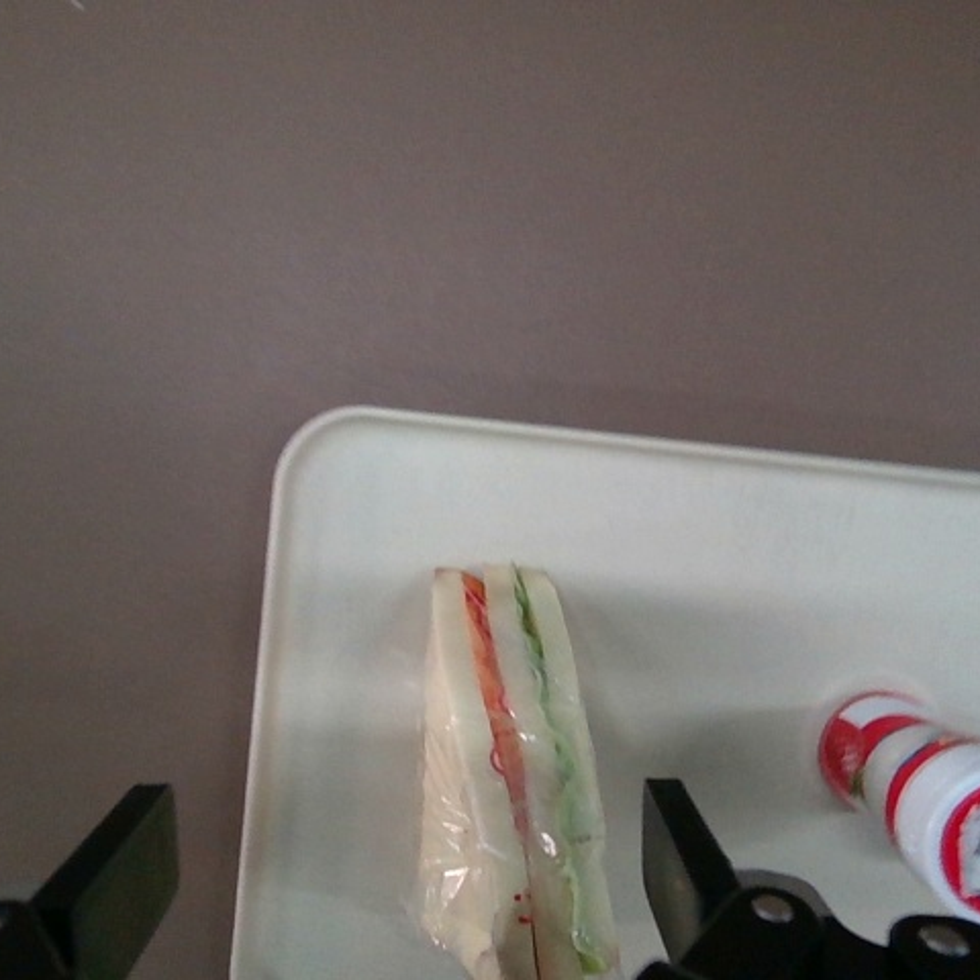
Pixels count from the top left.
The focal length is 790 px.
what's the in-plane offset to the sandwich at x=513, y=887 from the tool tip's line
Use a full sentence. Answer: For the TCP to aim directly at the sandwich at x=513, y=887, the required in-plane correction is 2.7 centimetres right and 7.5 centimetres down.
Tool tip moves 10 centimetres along its heading. Still short of the tray at x=746, y=586 afterwards? Reply YES or NO. Answer: YES
How far do I need to slide sideways to line up with the tray at x=746, y=586? Use a full sentence. Answer: Lining my fingers up with the tray at x=746, y=586 takes a sideways move of 12.6 centimetres right.
